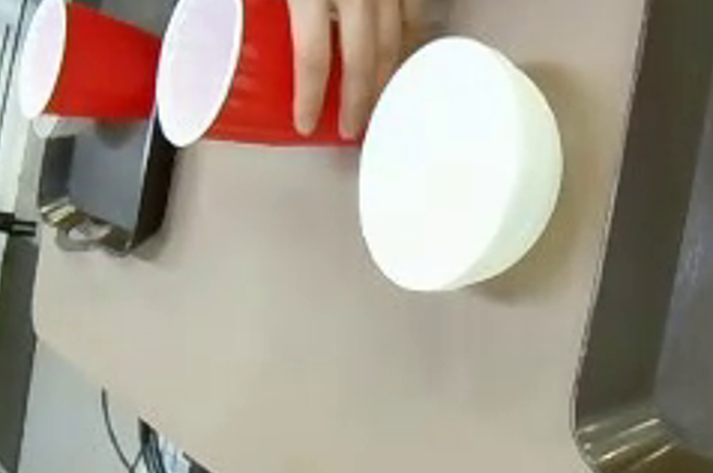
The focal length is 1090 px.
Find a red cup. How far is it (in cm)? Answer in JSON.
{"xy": [88, 64], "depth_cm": 77.1}
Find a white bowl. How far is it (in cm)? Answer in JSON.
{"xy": [459, 178], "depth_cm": 45.1}
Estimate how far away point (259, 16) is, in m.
0.526
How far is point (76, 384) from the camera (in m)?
3.503
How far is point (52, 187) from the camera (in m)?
1.040
